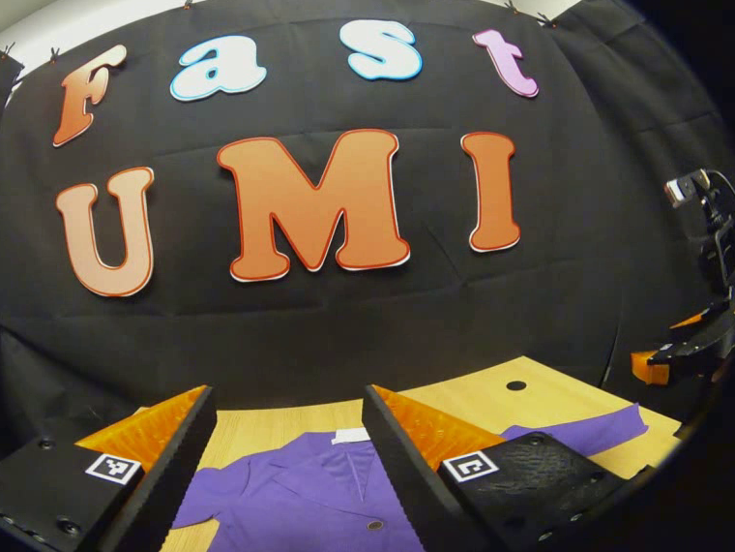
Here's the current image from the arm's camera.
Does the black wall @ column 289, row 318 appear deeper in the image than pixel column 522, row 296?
no
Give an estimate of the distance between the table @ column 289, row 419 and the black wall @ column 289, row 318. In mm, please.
309 millimetres
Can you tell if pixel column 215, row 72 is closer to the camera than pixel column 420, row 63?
yes
